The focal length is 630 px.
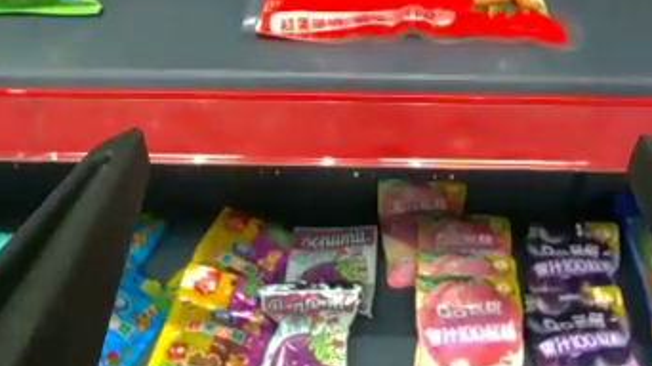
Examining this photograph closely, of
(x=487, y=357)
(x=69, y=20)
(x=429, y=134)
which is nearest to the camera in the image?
(x=429, y=134)

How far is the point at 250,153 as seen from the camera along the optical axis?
0.346 meters

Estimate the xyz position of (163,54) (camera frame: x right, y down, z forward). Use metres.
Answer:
(-0.092, -0.073, 0.360)

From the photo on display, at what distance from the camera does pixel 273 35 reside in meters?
0.368

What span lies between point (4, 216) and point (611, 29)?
2.536ft

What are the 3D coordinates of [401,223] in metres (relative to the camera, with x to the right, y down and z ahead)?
(0.097, 0.053, 0.789)

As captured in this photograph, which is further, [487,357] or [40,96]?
[487,357]

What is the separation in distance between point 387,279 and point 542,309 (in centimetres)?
17.8

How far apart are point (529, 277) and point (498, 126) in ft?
1.475

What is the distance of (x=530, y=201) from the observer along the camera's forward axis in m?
0.794

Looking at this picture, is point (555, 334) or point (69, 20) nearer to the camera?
point (69, 20)

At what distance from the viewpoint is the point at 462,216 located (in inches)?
31.34

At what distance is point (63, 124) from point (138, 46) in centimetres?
6.1

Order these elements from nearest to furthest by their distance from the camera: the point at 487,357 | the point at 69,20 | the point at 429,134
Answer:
1. the point at 429,134
2. the point at 69,20
3. the point at 487,357

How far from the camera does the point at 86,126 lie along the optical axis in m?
0.352

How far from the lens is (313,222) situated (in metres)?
0.813

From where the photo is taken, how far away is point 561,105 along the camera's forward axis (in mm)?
322

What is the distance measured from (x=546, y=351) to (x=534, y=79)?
16.69 inches

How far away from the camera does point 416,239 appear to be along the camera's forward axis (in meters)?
0.765

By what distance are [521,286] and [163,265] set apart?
1.396 ft

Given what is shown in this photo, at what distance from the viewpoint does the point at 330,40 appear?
14.41 inches

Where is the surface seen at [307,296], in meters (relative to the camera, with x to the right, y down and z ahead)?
(-0.018, 0.127, 0.698)

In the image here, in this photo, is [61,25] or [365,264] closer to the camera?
[61,25]
